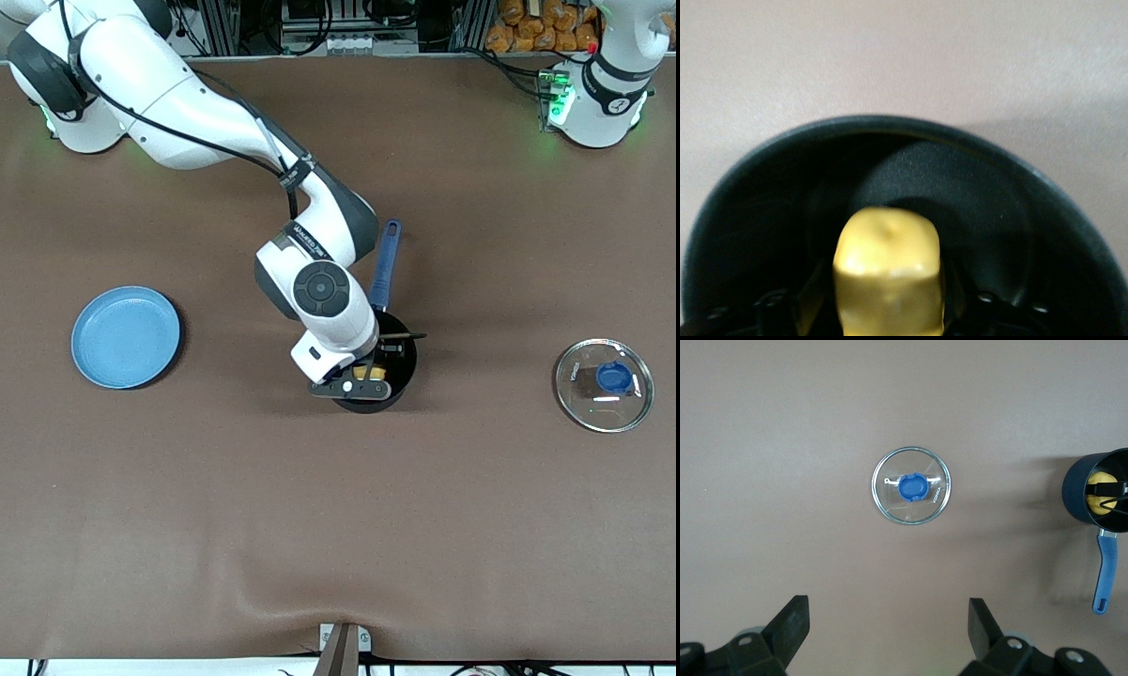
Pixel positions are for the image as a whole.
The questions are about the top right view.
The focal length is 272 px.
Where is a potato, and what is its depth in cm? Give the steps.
Position in the image: (888, 269)
Edge pixels: (833, 271), (940, 271)
Span in the image = 940 - 833 = 107 px
True span ≈ 5.3 cm
Depth = focal length * true span / span in the image = 272 * 5.3 / 107 = 13.5 cm
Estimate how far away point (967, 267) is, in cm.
17.0
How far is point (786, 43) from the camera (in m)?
0.17
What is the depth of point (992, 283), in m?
0.17
